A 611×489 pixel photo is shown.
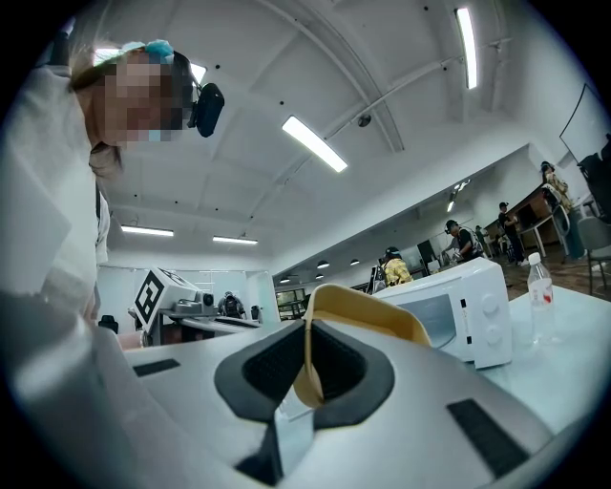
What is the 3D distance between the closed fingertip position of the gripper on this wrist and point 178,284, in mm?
167

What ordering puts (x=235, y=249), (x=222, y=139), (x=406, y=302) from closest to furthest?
(x=406, y=302) → (x=222, y=139) → (x=235, y=249)

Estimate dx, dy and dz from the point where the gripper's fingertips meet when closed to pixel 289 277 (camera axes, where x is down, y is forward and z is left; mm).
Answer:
(1108, 5449, 689)

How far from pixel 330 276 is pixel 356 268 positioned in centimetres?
105.0

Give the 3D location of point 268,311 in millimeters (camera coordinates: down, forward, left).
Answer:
(2237, 4720, 1355)

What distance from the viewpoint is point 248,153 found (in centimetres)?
235.4

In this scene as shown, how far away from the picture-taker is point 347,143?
2448 mm

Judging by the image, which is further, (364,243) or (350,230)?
(364,243)

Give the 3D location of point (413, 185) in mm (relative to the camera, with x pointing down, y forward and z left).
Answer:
(-1208, 2315, -2065)

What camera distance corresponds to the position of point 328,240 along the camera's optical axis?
3.675 m

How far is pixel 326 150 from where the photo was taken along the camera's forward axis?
5.742 feet

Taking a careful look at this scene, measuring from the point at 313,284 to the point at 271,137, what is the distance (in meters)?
4.660

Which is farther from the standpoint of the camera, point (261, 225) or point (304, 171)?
point (261, 225)

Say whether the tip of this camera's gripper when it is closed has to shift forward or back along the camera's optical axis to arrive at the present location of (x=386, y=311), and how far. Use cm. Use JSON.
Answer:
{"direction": "forward", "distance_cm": 5.1}

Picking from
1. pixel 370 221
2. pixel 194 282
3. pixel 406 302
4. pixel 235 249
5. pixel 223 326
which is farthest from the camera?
pixel 235 249

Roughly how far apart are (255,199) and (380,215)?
10.026ft

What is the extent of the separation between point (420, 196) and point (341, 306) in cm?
312.8

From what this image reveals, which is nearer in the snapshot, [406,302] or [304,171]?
[406,302]

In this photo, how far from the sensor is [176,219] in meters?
3.116

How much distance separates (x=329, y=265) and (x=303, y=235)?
1690 mm

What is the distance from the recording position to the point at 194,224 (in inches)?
141.55

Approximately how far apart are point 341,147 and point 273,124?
4.487 feet

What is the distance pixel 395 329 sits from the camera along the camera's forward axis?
0.514ft

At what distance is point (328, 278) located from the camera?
5303 mm

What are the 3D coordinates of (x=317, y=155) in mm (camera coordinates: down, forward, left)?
(-1284, 1801, -136)

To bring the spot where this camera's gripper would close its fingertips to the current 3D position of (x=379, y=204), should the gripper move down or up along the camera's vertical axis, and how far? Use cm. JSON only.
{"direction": "up", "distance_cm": 96.1}

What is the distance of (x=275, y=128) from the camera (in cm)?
202.1
